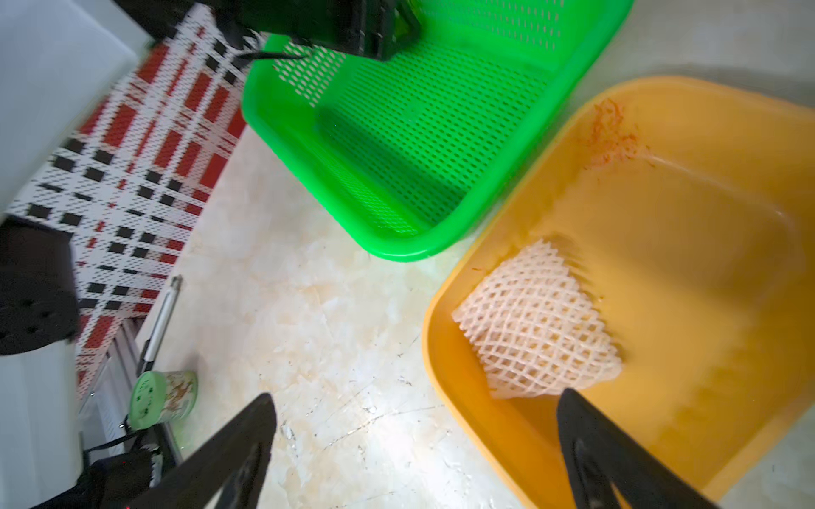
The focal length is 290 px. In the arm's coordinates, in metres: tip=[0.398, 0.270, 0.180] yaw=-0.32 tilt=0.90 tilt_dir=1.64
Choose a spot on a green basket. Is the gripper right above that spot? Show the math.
Green basket: at (406, 138)
Where the gripper would land: (493, 384)
Offset right in the picture ≈ -0.084 m
Offset up in the picture ≈ 0.251 m
Picture right, in the arm's axes = (cos(yaw), sin(yaw)) = (cos(-0.32), sin(-0.32)) = (0.949, -0.315)
Picture up, in the arm's axes = (-sin(yaw), cos(yaw)) = (0.315, 0.949)
Move = offset right × picture right + offset up × picture up = -0.084 × (0.949, -0.315) + 0.251 × (0.315, 0.949) = (-0.001, 0.265) m
New position = tip + move = (0.398, 0.270) + (-0.001, 0.265) = (0.397, 0.535) m
Distance to move = √((-0.001)² + 0.265²) = 0.265 m
Lined up (within 0.02 m)? 0.265 ≥ 0.02, so no
